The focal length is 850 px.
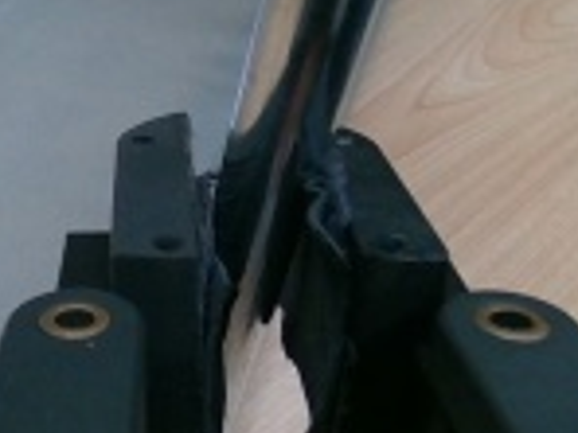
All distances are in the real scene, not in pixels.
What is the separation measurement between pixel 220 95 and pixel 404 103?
60mm

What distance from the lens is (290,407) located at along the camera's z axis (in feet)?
0.610

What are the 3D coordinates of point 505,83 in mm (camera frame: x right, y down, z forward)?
(73, -46, 304)

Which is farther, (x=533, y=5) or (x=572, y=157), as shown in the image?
(x=533, y=5)

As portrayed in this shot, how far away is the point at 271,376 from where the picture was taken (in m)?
0.190

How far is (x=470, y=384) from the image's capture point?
71 millimetres

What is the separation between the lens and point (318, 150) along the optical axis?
3.63 inches

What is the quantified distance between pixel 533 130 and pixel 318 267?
0.696 ft

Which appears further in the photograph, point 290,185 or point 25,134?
point 25,134

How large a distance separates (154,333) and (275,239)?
21mm

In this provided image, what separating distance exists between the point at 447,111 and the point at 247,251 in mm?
200

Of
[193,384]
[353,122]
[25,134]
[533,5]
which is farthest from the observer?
[533,5]

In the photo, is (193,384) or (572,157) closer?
(193,384)

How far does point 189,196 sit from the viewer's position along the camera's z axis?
0.294 feet

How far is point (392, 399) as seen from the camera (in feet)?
0.283

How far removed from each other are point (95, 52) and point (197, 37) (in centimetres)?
3.8

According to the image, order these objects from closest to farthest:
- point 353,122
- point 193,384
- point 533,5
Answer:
1. point 193,384
2. point 353,122
3. point 533,5

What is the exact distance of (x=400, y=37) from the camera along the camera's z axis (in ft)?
1.024

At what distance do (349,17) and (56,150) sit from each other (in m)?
0.157

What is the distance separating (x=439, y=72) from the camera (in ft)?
0.984

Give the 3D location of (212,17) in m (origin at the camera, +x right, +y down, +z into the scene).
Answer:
(-0.027, -0.070, 0.293)

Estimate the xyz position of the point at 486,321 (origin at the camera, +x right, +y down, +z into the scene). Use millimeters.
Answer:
(17, 9, 78)

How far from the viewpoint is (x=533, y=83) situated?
0.309 metres
